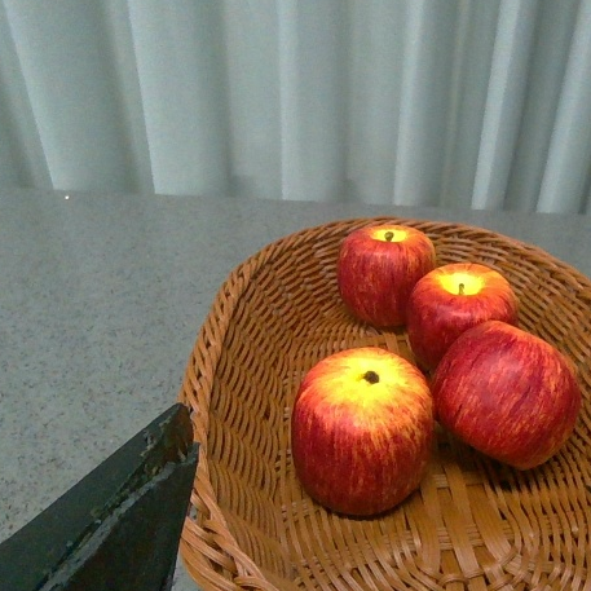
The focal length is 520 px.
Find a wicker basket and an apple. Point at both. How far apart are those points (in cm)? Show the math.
Wicker basket: pixel (489, 532), depth ≈ 23.5 cm
Apple: pixel (362, 410), depth ≈ 21.9 cm
Offset across the image ≈ 8.3 cm
Depth offset = 23.5 − 21.9 = 1.6 cm
Straight-line distance = √(offset across the image² + depth offset²) = √(8.3² + 1.6²) = 8.5 cm
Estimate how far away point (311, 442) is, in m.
0.223
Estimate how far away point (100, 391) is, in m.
0.328
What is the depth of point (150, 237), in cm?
54.2
